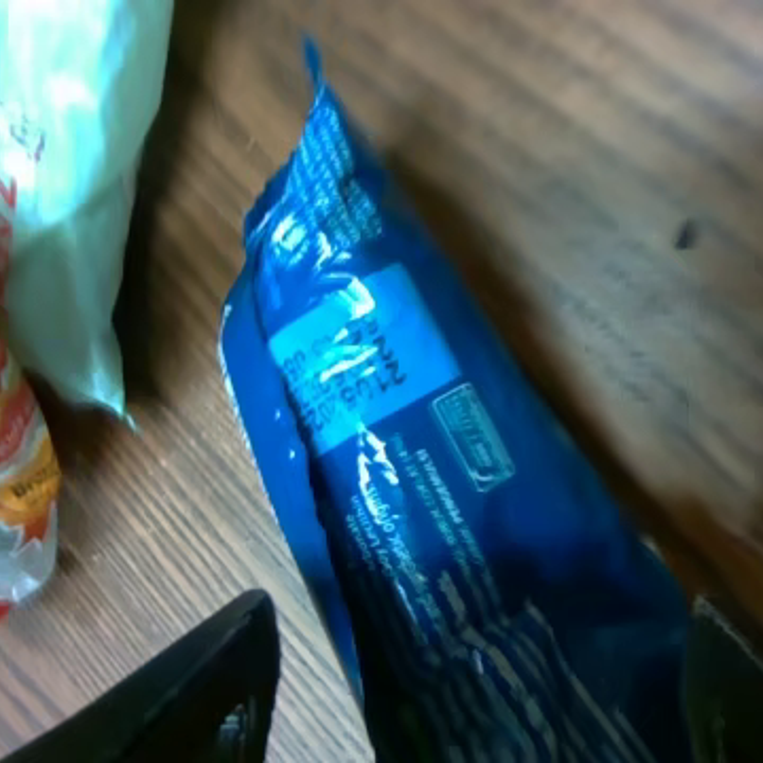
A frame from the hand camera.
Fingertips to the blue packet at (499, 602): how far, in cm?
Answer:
0.5 centimeters in a straight line.
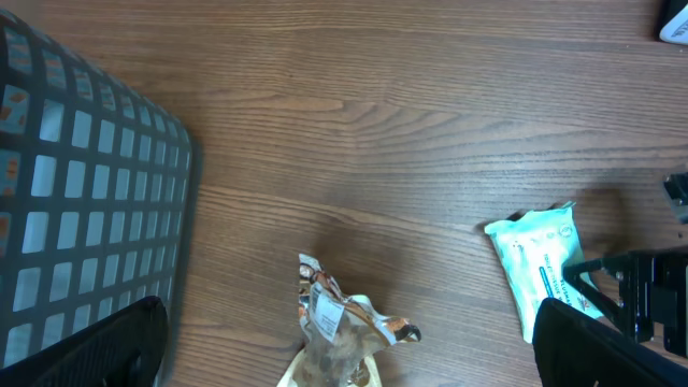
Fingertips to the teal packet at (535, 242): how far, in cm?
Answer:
29.4 centimeters in a straight line.
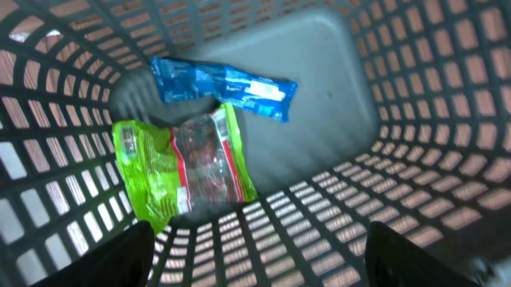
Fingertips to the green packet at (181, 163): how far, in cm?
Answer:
24.6 centimeters in a straight line.
